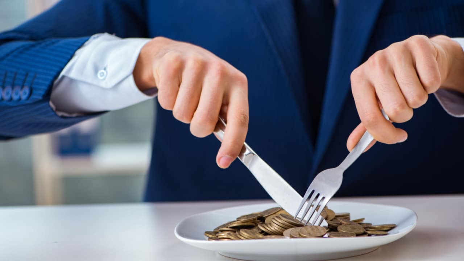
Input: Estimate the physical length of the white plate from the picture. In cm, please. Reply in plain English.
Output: The maximum extent of the white plate is roughly 20.1 cm.
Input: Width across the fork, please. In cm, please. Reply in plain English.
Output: Width-wise, the fork comes in at 2.4 cm.
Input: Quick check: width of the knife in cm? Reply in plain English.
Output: Side to side, the width of the knife is about 1.9 cm.
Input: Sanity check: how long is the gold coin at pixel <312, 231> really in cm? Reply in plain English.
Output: At full length, the gold coin at pixel <312, 231> measures close to 2.3 cm.
